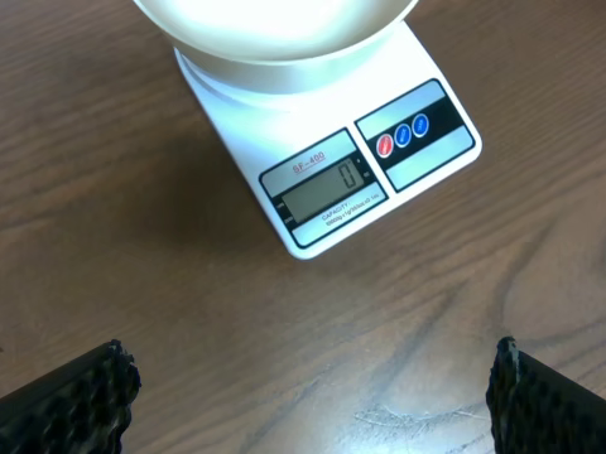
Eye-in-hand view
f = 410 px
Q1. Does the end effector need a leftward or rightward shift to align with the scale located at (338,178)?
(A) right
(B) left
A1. (A) right

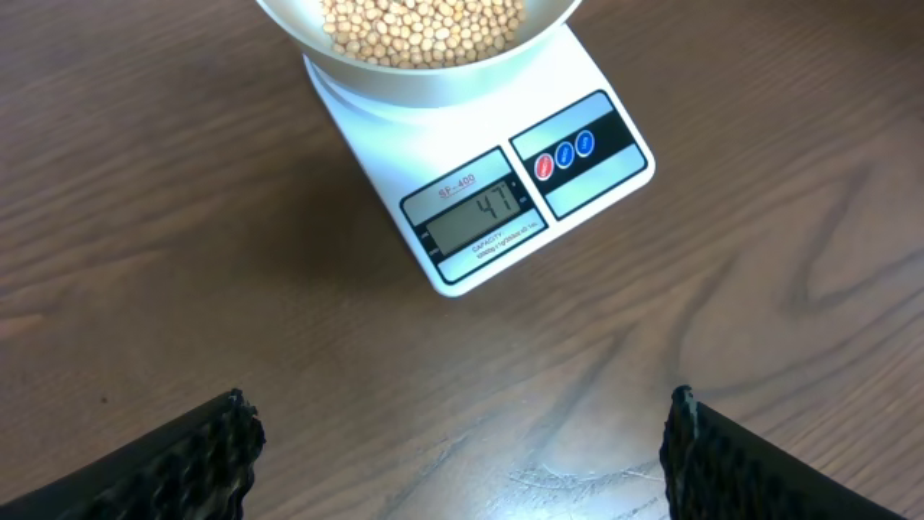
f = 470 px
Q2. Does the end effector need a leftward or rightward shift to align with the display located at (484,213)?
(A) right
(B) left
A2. (A) right

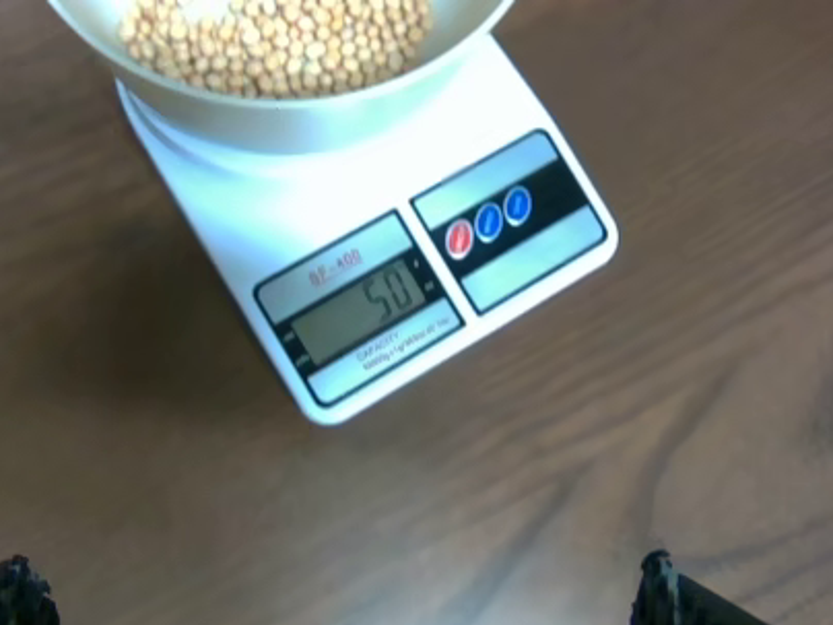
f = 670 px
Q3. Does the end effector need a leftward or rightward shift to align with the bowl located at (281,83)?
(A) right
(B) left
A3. (B) left

